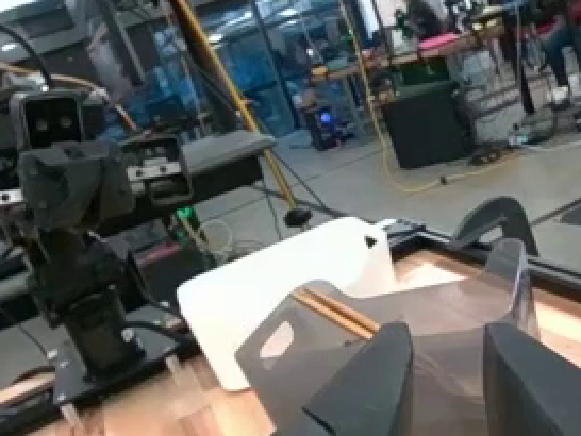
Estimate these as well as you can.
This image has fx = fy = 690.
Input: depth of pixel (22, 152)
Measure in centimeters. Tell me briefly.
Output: Pixel (22, 152) is at a depth of 53.3 centimeters.
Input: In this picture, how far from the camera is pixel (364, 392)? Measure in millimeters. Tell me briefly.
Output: Seen from the camera, pixel (364, 392) lies at a depth of 79 millimeters.
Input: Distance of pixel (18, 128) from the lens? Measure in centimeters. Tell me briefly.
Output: Pixel (18, 128) sits 57.4 centimeters from the camera.
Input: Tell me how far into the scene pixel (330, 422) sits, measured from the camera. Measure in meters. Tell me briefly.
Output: The depth of pixel (330, 422) is 0.071 meters.
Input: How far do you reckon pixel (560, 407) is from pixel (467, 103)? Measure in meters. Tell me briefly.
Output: The distance separating pixel (560, 407) and pixel (467, 103) is roughly 4.454 meters.
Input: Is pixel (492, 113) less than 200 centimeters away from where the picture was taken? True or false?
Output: false
